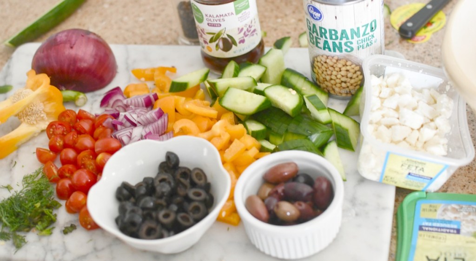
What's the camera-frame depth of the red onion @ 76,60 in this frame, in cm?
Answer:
77.0 cm
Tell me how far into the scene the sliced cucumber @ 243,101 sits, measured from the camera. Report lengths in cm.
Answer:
70.7 cm
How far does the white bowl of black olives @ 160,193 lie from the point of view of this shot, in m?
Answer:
0.624 m
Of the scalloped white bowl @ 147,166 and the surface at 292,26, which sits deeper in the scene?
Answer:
the surface at 292,26
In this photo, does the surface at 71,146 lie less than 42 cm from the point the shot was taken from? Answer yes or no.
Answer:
no
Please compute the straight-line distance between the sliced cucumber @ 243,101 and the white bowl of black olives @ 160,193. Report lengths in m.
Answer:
0.133 m
